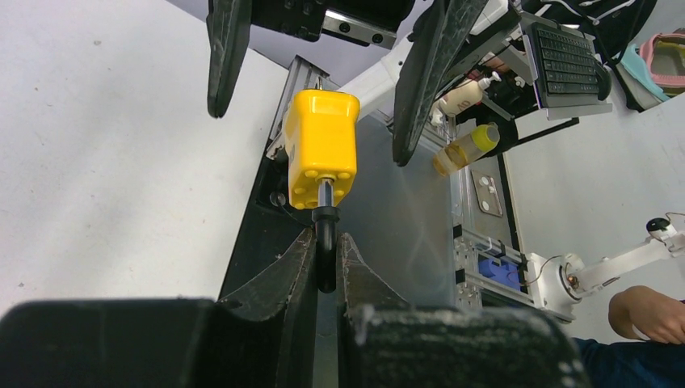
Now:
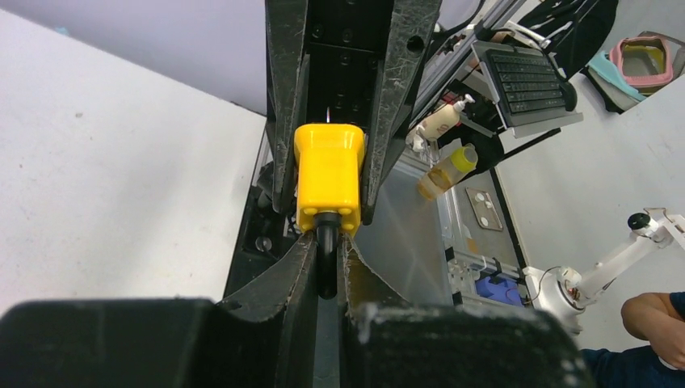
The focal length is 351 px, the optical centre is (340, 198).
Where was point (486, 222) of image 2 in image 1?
[487, 207]
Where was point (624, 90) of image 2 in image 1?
[649, 88]
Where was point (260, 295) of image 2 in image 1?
on the gripper
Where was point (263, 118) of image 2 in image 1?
[285, 70]
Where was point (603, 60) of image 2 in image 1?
[633, 54]
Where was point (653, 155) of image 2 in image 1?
[666, 158]
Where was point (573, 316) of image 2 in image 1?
[568, 305]
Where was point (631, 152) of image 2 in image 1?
[644, 153]
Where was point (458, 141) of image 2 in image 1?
[473, 121]
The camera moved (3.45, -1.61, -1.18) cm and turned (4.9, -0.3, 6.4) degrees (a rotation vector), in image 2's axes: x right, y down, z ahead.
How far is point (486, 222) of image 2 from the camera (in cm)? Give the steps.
Match in image 1: (487, 207)
Lens distortion: small
Corrected for the turn = (487, 207) rotated by (-4.9, 0.3, -6.4) degrees = (492, 220)
Shift in x = 492 − 486 = 6 px, too small to triangulate
Estimated depth ≈ 254.9 cm
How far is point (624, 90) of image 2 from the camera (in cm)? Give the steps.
Match in image 1: (649, 88)
Lens distortion: small
Corrected for the turn = (649, 88) rotated by (-4.9, 0.3, -6.4) degrees = (632, 87)
Shift in x = 632 − 624 = 8 px, too small to triangulate
Estimated depth ≈ 208.7 cm
